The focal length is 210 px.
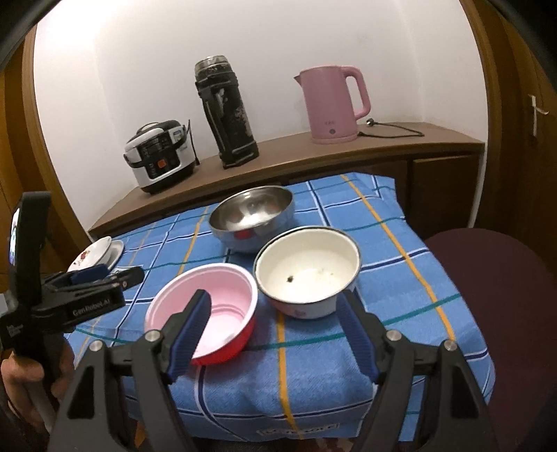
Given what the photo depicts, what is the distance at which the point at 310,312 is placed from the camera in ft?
0.56

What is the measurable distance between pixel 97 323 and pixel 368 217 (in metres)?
0.48

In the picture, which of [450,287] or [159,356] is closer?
[159,356]

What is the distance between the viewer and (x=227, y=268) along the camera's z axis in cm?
21.5

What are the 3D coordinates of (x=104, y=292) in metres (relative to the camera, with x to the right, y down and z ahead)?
(-0.128, 0.042, 0.123)

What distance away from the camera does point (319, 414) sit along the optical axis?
124 mm

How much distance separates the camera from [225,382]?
15.7 cm

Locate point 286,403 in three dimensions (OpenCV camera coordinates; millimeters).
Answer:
(12, 135, 135)

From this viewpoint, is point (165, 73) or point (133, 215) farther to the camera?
point (165, 73)

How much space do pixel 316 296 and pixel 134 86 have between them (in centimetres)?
107.0

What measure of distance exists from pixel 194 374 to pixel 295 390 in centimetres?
9.8

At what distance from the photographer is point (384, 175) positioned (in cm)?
48.0

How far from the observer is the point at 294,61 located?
61.1 centimetres

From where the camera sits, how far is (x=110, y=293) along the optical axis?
127 millimetres

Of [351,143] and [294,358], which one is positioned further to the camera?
[351,143]

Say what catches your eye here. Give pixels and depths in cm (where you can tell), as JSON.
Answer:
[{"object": "steel bowl", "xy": [252, 212], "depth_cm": 34.7}, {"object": "white enamel bowl", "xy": [308, 268], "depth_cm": 25.3}, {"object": "dark red chair", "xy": [494, 296]}]

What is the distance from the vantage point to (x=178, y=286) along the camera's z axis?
216mm

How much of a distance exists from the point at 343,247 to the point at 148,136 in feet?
1.93
